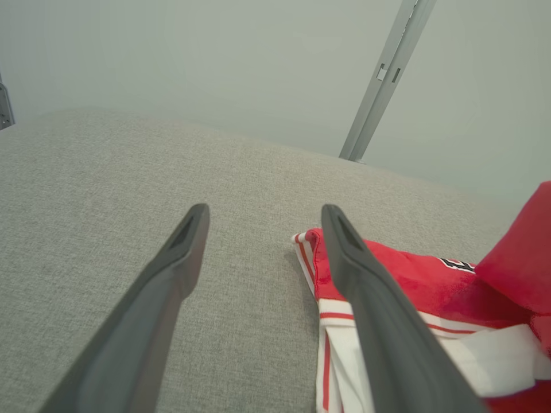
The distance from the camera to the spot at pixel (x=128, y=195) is 25.8 cm.
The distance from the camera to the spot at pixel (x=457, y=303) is 23.6 cm.
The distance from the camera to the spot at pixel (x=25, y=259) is 18.5 cm.
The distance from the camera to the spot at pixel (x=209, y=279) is 21.2 cm.
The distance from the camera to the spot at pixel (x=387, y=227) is 32.2 cm.
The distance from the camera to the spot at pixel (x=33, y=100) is 69.8 cm.
